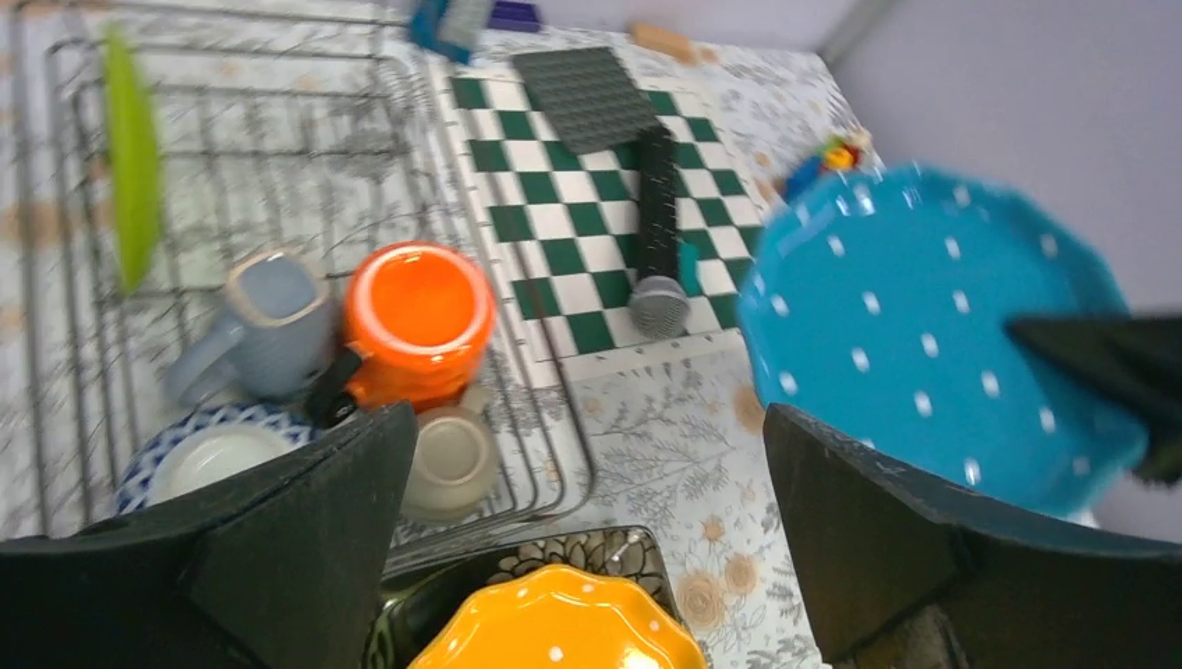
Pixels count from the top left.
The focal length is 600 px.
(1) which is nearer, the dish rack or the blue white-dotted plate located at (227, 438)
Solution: blue white-dotted plate
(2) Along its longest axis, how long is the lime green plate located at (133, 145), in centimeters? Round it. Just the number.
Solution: 12
